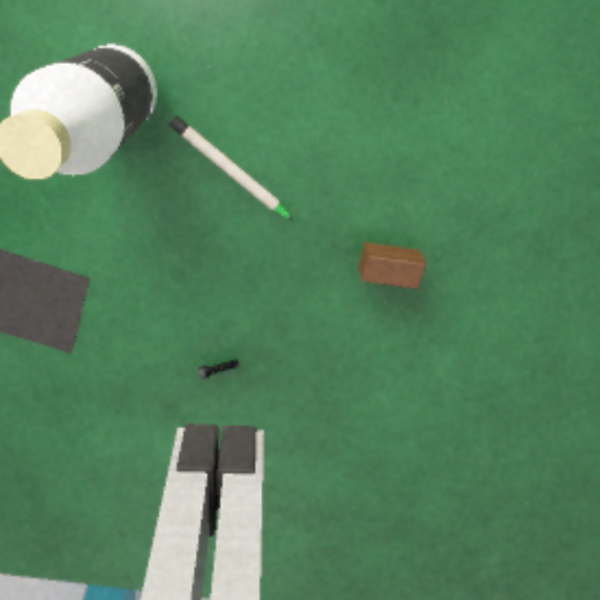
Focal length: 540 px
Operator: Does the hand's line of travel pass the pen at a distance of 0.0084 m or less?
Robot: nope
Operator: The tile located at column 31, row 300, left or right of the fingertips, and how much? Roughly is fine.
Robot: 0.19 m to the left
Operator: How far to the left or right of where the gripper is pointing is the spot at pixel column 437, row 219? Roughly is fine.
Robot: 0.14 m to the right
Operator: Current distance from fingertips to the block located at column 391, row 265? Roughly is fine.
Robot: 0.29 m
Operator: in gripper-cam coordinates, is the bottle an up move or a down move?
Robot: up
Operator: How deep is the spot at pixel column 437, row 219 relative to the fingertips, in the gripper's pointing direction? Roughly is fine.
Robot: 0.28 m
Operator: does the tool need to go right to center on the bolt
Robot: nope
